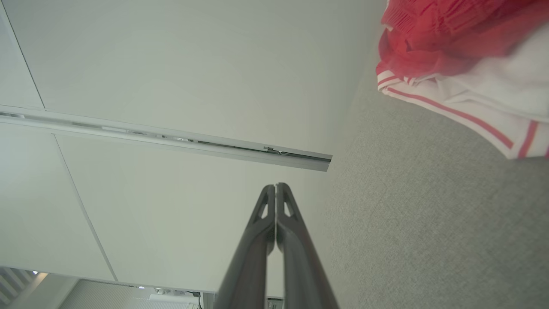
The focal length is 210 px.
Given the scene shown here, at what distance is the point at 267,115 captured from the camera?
67.0 cm

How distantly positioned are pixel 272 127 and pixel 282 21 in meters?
0.29

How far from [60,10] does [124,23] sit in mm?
167

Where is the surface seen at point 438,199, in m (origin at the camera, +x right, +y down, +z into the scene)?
(0.121, 0.021, 0.154)

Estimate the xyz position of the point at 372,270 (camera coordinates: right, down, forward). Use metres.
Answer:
(0.099, 0.100, 0.213)

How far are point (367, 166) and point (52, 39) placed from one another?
853mm

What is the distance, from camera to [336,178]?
344 millimetres

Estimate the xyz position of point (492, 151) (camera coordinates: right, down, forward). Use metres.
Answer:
(0.132, -0.012, 0.123)

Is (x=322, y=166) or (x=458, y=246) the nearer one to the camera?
(x=458, y=246)

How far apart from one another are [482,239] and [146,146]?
2.712 feet

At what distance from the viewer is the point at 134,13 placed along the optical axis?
522 millimetres

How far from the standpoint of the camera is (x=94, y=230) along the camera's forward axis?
90.3 cm

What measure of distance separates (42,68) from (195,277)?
1.02 m

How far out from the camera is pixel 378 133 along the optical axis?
241 mm

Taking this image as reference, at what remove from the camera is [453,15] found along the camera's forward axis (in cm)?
13.2

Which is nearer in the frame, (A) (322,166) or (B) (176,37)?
(B) (176,37)

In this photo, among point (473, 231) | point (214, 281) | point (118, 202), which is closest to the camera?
point (473, 231)

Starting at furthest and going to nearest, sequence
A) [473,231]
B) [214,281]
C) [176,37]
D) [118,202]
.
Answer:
[214,281] > [118,202] > [176,37] > [473,231]

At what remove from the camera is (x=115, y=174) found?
764 mm

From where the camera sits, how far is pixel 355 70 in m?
0.60

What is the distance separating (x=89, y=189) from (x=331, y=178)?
3.007 ft

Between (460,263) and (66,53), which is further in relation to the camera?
(66,53)

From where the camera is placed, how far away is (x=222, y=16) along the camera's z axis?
53.0 centimetres
